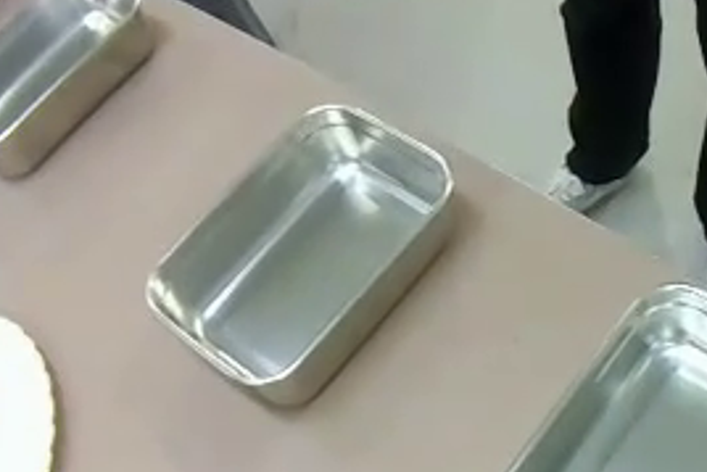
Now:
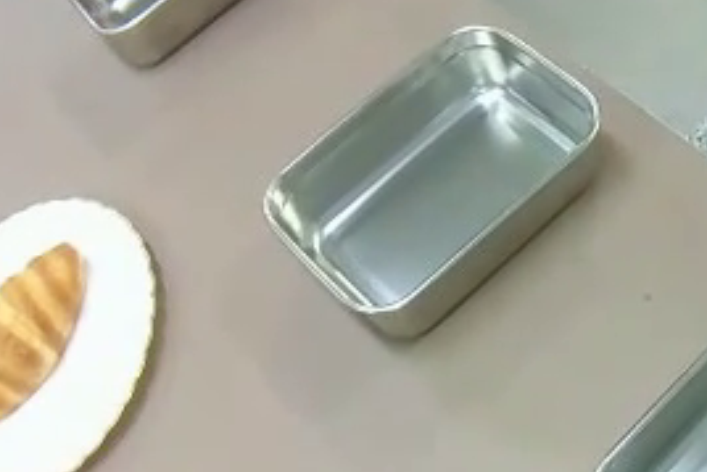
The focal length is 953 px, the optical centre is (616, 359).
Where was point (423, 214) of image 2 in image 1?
[296, 289]
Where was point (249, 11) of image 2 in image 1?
[110, 115]
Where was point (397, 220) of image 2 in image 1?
[272, 297]
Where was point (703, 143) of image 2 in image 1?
[554, 196]
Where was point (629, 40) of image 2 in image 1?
[472, 106]
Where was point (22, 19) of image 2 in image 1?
out of view
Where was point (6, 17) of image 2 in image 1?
out of view
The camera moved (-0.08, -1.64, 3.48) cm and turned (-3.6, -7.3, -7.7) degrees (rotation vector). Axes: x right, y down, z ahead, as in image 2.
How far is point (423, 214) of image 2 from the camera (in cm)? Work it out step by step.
Match in image 1: (296, 289)
Lens distortion: too large to triangulate
Estimated depth ≈ 57.9 cm
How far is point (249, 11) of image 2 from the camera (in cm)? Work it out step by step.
Match in image 1: (110, 115)
Lens distortion: too large to triangulate
Estimated depth ≈ 66.9 cm
